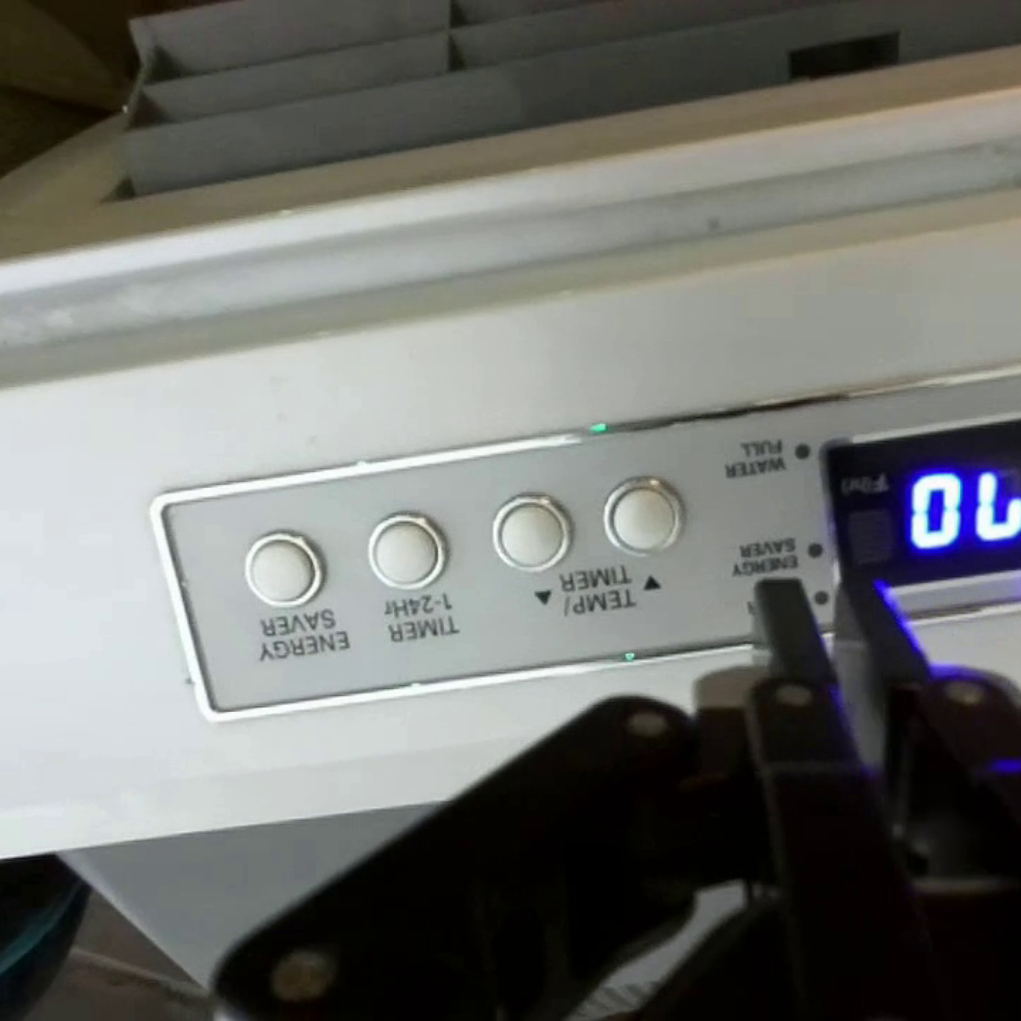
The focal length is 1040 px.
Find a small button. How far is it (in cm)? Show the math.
Pixel: (403, 540)
Endpoints: (369, 551), (444, 551)
Size in pixels = 444 - 369 = 75 px
Physical size ≈ 1.5 cm
Distance from the camera = focal length · physical size / size in pixels = 1040 · 1.5 / 75 = 20.8 cm
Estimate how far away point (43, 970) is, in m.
0.345
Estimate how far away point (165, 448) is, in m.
0.208
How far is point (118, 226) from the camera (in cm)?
21.7
